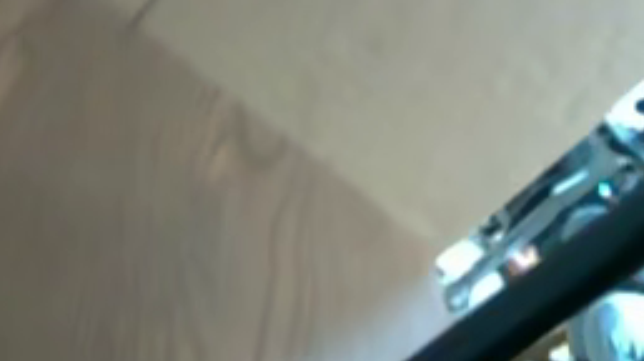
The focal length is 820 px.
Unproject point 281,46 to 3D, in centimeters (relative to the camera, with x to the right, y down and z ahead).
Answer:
(-4.0, -12.7, 77.1)

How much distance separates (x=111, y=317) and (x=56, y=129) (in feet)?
0.503

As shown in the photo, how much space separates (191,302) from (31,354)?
5.53 inches

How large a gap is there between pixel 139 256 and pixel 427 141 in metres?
0.402

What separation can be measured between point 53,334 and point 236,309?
0.522 ft

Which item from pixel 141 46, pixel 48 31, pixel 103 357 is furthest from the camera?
pixel 141 46

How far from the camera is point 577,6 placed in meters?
0.764

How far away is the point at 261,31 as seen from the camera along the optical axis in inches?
29.99

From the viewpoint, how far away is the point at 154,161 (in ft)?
1.979

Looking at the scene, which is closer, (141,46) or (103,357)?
(103,357)

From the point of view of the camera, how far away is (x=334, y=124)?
818 millimetres

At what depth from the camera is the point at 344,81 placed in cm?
79.3

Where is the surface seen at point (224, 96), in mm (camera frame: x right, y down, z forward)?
(-96, -81, 780)

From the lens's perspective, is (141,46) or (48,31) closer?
(48,31)

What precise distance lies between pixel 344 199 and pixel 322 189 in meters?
0.030

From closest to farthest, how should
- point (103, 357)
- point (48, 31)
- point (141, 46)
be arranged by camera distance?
point (103, 357)
point (48, 31)
point (141, 46)

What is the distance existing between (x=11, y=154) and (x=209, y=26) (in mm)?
311

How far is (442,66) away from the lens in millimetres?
790

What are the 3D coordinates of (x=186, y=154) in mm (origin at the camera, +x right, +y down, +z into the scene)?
(-111, -21, 649)

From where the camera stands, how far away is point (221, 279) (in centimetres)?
56.2

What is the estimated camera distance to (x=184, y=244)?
21.92 inches

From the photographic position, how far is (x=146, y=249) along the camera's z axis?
1.707 ft
